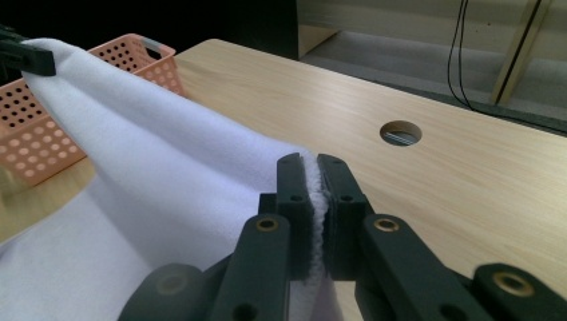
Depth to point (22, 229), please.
About 35.8 cm from the camera.
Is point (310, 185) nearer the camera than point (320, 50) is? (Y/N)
Y
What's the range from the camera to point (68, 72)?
About 25.5 cm from the camera.
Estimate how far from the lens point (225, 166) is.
Point (225, 166) sits about 17.2 cm away.
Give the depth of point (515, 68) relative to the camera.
Approximately 117.1 cm.
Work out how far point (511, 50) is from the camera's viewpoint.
The depth is 113.3 cm.
